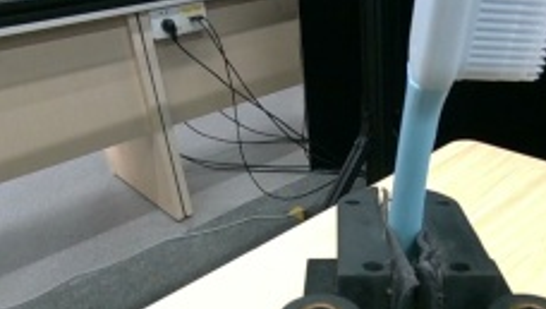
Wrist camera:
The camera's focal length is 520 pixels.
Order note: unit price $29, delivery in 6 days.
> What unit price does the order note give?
$29
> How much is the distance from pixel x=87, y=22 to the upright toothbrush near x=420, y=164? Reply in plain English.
That's roughly 1.37 m.
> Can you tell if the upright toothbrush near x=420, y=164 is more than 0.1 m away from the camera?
No
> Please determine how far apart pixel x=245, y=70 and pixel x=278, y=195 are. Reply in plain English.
approx 0.41 m
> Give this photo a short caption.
Robot gripper holding a brush near a desk
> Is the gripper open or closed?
The gripper is closed around a light blue handle.
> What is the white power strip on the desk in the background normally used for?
Supplying power to plugged-in devices
